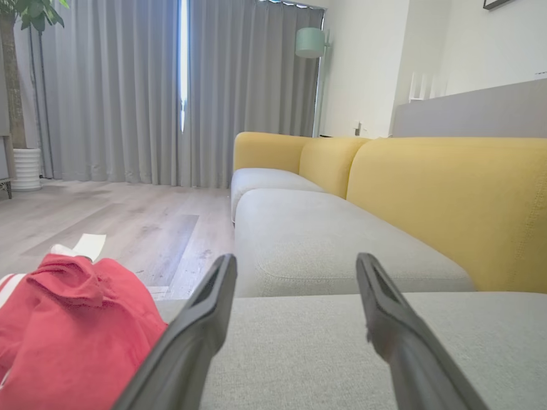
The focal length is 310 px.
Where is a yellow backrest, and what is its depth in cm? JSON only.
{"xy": [509, 202], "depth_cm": 71.2}
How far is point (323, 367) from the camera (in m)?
0.307
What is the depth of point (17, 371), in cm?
16.7
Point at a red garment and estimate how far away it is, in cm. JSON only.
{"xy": [61, 330], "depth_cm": 20.2}
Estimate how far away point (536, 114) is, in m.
0.965
